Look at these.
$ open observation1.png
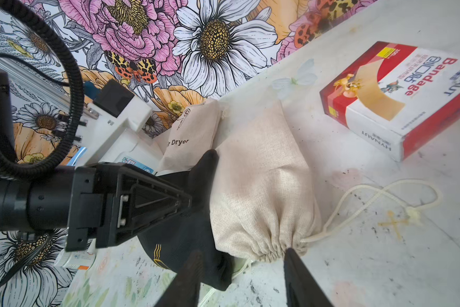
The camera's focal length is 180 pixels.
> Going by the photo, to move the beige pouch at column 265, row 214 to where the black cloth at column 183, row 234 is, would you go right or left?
Left
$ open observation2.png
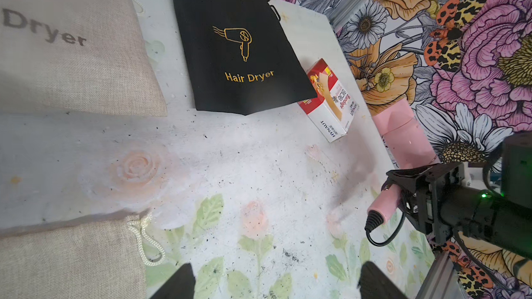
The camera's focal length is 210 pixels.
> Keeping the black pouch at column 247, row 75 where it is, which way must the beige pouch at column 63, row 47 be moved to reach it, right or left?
Right
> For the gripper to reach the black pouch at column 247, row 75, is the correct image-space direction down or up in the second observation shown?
Up
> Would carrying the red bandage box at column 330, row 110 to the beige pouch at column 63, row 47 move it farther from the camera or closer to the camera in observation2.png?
Closer
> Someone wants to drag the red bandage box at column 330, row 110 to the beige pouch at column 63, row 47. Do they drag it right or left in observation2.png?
Left
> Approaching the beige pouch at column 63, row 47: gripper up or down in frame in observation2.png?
Up
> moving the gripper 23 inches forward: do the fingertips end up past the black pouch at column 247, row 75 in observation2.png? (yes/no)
Yes
